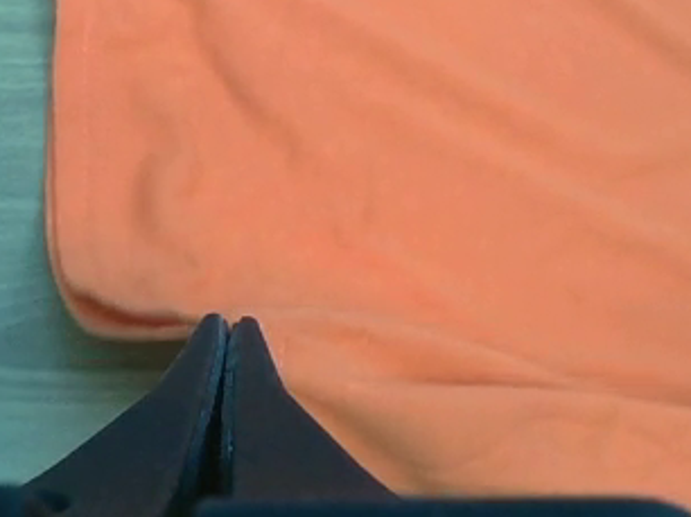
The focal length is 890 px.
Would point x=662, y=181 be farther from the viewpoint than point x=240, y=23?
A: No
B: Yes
B
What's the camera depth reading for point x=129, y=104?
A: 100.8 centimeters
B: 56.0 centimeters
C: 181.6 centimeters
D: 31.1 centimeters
D
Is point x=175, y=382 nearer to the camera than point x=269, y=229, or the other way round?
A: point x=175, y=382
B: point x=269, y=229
A
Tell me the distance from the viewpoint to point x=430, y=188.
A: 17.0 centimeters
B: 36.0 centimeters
B
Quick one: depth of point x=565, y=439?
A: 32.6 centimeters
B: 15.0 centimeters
A
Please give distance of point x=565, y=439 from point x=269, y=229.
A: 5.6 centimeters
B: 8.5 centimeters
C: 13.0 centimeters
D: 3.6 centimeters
C
